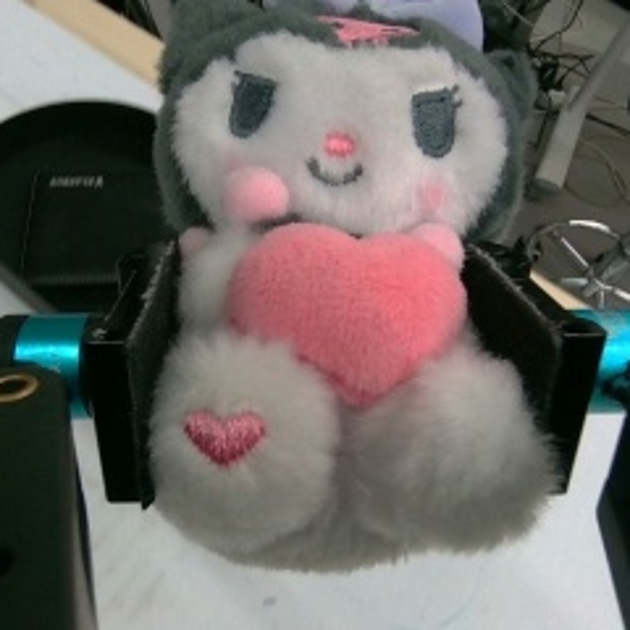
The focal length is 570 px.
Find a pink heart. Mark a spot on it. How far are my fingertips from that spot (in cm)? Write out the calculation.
Where the fingertips would meet: pixel (317, 347), depth ~ 11.2 cm
Pink heart: pixel (360, 297), depth ~ 8.3 cm
Forward = object depth - fingertip depth = 8.3 - 11.2 = -2.9 cm
Right of the fingertips ~ 0.4 cm
Down from the fingertips ~ -0.9 cm
Distance = sqrt(forward**2 + right**2 + down**2) = sqrt((-2.9)**2 + 0.4**2 + (-0.9)**2) = 3.1 cm
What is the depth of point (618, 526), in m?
0.077
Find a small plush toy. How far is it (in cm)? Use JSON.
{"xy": [353, 452], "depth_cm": 8.3}
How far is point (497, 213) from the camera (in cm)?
11.8
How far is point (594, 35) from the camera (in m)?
1.890
